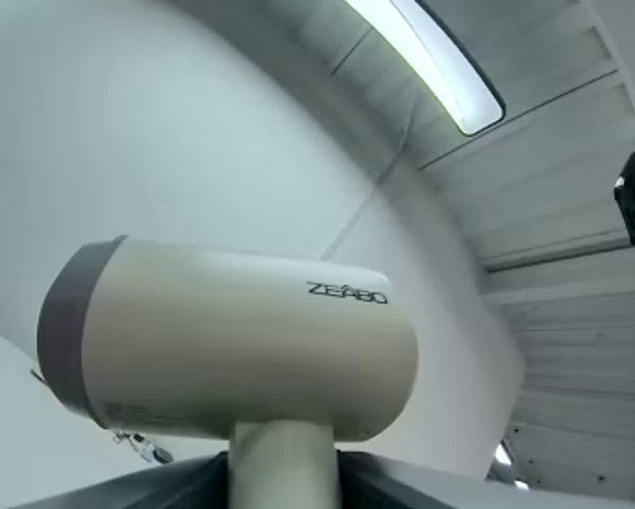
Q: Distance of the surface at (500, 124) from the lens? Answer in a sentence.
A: The range from the camera to the surface at (500, 124) is 126.6 cm.
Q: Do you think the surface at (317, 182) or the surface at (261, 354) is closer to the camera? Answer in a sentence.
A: Of the surface at (261, 354) and the surface at (317, 182), the one nearer the lens is the surface at (261, 354).
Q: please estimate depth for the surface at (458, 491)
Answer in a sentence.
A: The camera is separated from the surface at (458, 491) by 6.0 cm.
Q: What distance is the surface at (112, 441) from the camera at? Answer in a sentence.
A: From the viewpoint of this photo, the surface at (112, 441) is 47.0 cm away.
